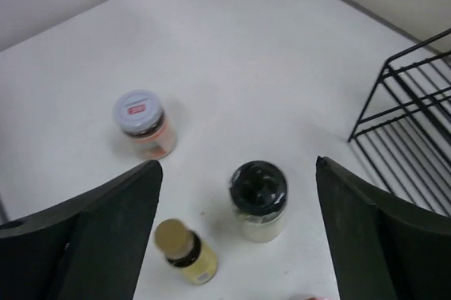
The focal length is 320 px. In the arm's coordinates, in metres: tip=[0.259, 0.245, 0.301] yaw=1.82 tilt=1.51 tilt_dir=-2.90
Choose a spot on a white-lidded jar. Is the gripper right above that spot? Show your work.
White-lidded jar: pixel (139, 113)
Going straight down, the gripper lands at: (253, 279)
Gap right in the image ≈ -0.138 m
Gap up in the image ≈ 0.175 m
Image right, in the arm's axes = (cos(yaw), sin(yaw)) = (cos(1.82), sin(1.82)) = (-0.247, 0.969)
Image up, in the arm's axes = (-sin(yaw), cos(yaw)) = (-0.969, -0.247)
Move = gap right · image right + gap up · image up = -0.138 · (-0.247, 0.969) + 0.175 · (-0.969, -0.247) = (-0.135, -0.177) m
Target = tip + move = (0.259, 0.245) + (-0.135, -0.177) = (0.124, 0.068) m
Distance to move = √((-0.135)² + (-0.177)²) = 0.223 m
Lined up (within 0.02 m)? 0.223 ≥ 0.02, so no
